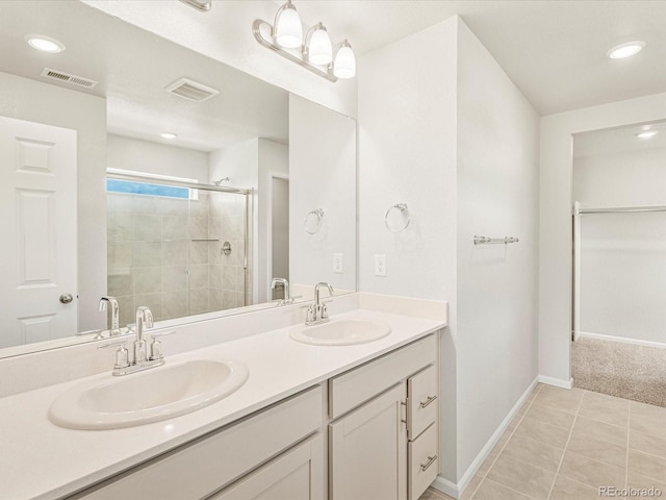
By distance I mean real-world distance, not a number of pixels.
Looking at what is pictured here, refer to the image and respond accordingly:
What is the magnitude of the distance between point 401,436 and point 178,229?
1242mm

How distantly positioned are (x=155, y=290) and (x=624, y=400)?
3.46 m

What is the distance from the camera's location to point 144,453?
0.71 meters

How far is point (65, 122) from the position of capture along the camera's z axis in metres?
1.09

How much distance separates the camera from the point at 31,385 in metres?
0.99

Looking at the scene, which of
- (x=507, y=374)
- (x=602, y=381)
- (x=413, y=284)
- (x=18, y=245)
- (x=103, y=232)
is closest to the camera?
(x=18, y=245)

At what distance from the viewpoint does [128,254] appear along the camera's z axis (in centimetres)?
124

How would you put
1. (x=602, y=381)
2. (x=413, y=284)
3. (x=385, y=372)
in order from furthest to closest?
(x=602, y=381), (x=413, y=284), (x=385, y=372)

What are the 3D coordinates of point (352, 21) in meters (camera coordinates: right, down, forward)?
(0.10, -1.16, 1.79)

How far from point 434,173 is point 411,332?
0.82m

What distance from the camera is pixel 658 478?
188cm

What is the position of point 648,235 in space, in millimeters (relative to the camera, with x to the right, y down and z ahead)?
(3597, -160, 4035)

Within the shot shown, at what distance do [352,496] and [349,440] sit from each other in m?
0.20

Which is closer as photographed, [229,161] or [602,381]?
[229,161]

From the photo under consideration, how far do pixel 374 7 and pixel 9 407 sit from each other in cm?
201

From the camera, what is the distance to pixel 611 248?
426 centimetres

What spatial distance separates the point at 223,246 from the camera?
1521 mm

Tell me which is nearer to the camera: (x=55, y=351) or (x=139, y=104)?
(x=55, y=351)

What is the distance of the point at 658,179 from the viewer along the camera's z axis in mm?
3930

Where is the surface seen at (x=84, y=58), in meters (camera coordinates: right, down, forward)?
(-0.79, -0.61, 1.13)

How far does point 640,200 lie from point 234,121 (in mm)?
4665

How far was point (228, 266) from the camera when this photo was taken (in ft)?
5.06

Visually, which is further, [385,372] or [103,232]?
[385,372]
